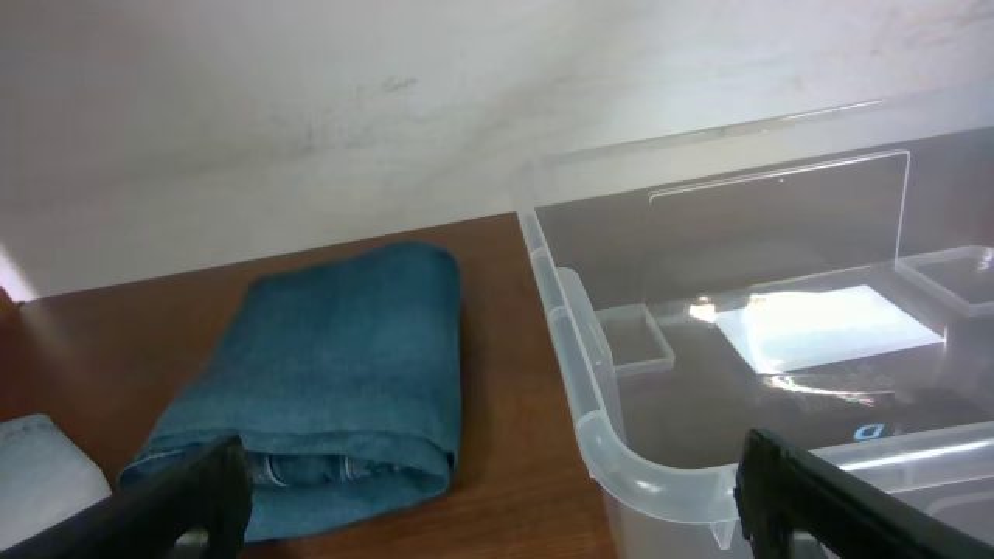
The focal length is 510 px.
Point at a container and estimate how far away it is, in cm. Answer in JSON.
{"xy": [761, 253], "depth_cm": 39.2}
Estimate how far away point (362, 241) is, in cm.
63.1
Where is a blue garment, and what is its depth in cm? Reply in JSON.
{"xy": [330, 381], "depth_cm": 31.7}
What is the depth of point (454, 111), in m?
0.567
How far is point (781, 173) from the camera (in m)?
0.361
